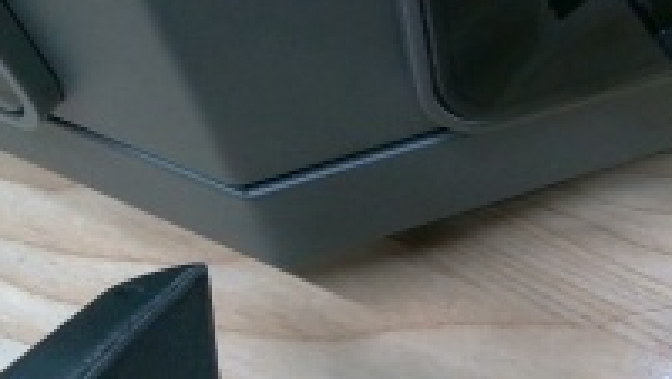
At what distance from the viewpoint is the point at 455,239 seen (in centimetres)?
14.9

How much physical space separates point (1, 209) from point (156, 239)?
0.04 m

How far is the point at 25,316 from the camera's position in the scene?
0.530 feet

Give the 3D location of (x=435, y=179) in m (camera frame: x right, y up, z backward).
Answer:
(0.016, 0.002, -0.119)

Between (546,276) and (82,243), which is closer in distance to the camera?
(546,276)

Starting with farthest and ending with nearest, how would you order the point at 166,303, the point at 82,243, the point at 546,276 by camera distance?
the point at 82,243 → the point at 546,276 → the point at 166,303

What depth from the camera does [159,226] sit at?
0.553ft

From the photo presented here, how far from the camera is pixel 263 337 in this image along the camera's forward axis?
0.477ft

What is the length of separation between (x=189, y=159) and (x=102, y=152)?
0.02 meters

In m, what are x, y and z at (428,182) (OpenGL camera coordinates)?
(0.015, 0.001, -0.119)

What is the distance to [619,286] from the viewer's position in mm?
134

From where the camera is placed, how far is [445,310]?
5.50 inches

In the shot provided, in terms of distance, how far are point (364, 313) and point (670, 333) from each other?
0.192ft

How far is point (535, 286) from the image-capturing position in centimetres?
13.8

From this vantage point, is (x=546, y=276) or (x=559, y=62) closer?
(x=559, y=62)

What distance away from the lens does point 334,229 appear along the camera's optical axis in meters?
0.12

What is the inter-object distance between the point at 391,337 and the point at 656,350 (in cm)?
5.0

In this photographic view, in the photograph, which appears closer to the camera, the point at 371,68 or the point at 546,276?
the point at 371,68

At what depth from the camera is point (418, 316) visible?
0.459 feet

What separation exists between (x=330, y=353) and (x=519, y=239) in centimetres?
4.4

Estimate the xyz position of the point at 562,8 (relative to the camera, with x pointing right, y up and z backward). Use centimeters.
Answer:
(2.9, 2.4, -9.3)

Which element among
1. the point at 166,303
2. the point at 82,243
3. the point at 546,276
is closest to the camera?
the point at 166,303
